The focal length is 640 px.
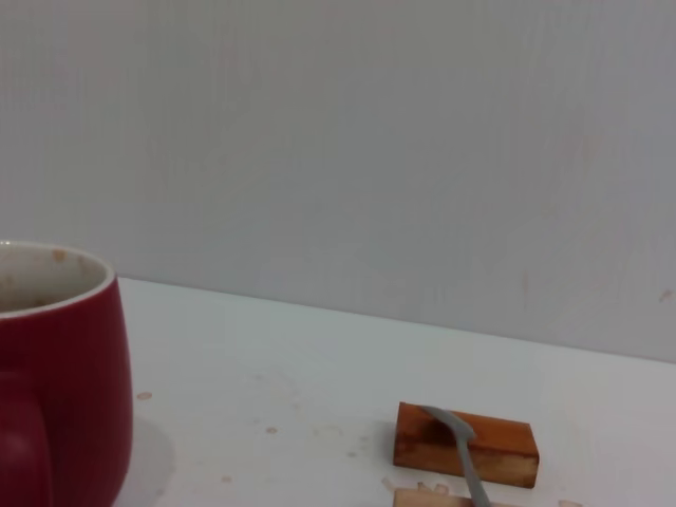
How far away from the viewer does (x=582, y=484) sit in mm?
287

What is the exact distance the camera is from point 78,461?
0.194 m

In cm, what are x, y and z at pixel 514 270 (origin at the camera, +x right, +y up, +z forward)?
(11.5, -1.1, 43.4)

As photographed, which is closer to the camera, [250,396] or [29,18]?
[250,396]

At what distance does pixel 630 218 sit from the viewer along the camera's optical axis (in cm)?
41.3

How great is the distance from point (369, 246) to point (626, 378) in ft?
0.607

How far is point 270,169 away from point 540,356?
22.0cm

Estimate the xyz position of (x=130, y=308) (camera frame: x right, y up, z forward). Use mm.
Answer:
(-141, -35, 422)

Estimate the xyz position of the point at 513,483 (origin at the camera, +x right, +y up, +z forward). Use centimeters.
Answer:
(7.2, -9.8, 27.6)

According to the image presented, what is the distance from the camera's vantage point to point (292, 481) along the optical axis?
0.264 m

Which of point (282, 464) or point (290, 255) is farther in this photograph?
point (290, 255)

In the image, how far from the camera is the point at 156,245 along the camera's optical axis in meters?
0.468

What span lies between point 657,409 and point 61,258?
324 millimetres

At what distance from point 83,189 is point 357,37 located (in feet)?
0.734

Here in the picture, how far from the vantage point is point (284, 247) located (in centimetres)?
45.3

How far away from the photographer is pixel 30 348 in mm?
177

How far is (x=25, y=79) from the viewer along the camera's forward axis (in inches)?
17.57

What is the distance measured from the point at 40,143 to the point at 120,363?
0.304 metres

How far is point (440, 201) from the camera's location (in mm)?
427

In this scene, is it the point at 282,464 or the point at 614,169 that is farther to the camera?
the point at 614,169

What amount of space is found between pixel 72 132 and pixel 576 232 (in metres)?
0.351
